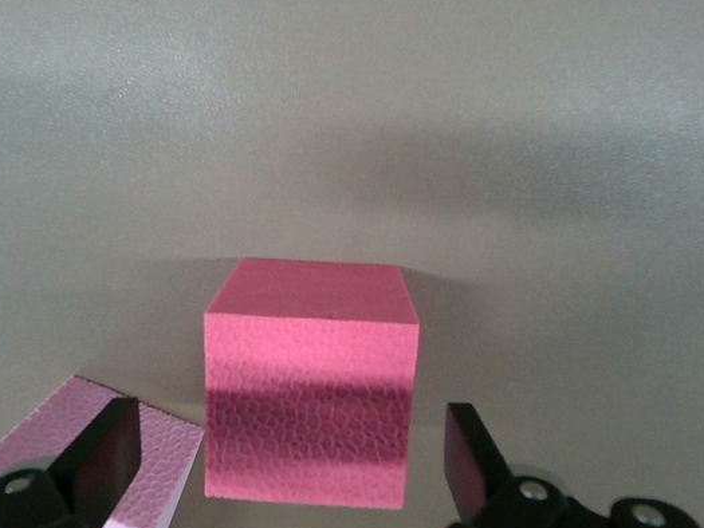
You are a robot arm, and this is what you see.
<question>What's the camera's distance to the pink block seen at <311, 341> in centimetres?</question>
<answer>14.8 cm or so.</answer>
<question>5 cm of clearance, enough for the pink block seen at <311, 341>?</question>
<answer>no</answer>
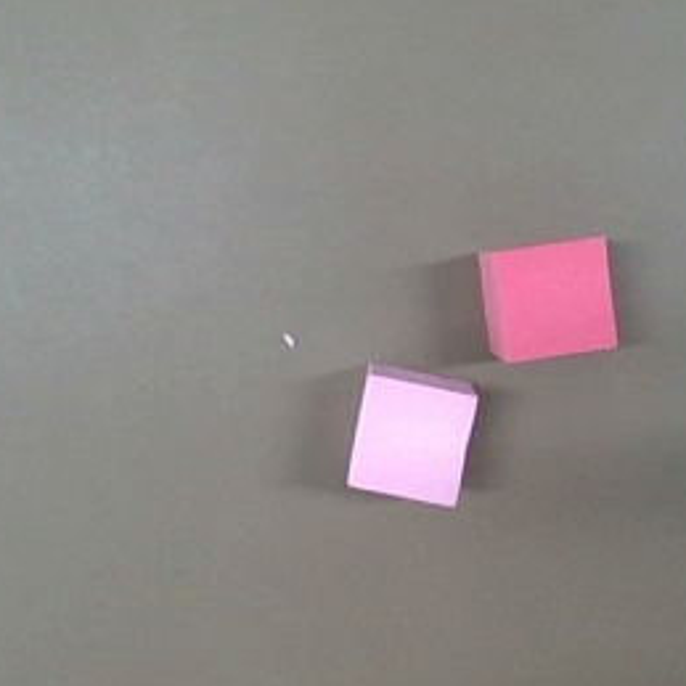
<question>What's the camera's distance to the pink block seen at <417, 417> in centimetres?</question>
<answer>55.3 cm or so.</answer>
